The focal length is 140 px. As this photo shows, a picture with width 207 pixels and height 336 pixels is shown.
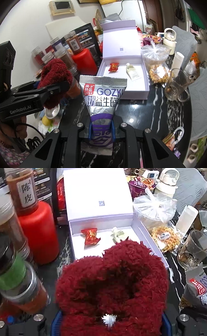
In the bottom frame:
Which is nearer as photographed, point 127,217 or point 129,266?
point 129,266

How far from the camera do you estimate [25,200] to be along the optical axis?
24.3 centimetres

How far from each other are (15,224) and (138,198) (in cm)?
38.9

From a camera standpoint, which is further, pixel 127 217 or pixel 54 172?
pixel 127 217

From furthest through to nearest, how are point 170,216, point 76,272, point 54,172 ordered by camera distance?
point 170,216 → point 54,172 → point 76,272

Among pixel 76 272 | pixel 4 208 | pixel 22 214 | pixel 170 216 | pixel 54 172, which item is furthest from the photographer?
pixel 170 216

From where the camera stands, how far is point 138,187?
520mm

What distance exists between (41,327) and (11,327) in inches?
0.84

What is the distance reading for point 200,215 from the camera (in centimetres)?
153.0

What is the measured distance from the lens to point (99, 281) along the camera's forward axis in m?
0.083

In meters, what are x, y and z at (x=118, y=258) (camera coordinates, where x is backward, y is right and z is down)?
(-0.085, 0.009, 0.004)

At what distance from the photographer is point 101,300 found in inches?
3.36

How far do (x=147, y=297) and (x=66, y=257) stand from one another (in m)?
0.345

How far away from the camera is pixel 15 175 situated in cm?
19.7

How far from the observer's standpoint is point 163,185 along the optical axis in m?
0.555

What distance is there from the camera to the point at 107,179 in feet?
1.462

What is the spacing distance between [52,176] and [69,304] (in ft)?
1.245

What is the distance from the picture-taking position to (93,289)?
0.282 feet

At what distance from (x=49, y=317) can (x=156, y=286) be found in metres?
0.071

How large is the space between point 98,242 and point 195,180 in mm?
686

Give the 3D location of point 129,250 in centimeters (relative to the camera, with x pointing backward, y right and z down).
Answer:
(-8.8, 1.6, -0.1)

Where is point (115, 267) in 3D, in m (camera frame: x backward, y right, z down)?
(-0.084, 0.007, 0.009)

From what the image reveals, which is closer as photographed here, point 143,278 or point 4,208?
point 143,278
